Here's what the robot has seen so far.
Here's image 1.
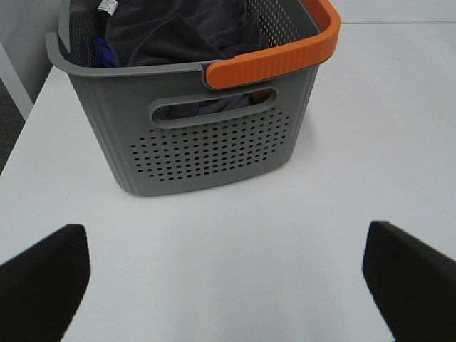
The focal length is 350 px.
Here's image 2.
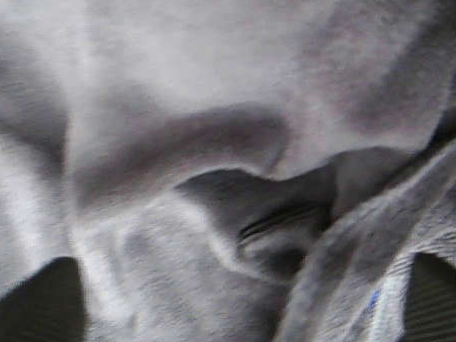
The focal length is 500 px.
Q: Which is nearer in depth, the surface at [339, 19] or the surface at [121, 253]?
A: surface at [339, 19]
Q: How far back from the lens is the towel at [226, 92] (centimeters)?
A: 12.7
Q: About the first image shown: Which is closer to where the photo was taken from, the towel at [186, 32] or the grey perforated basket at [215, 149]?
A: grey perforated basket
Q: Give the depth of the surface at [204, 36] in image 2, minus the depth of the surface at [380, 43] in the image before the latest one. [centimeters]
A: -54.4
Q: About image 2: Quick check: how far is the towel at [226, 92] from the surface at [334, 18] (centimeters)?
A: 3.4
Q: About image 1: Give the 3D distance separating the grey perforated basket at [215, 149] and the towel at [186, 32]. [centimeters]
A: 19.7
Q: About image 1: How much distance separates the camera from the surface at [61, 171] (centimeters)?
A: 45.1
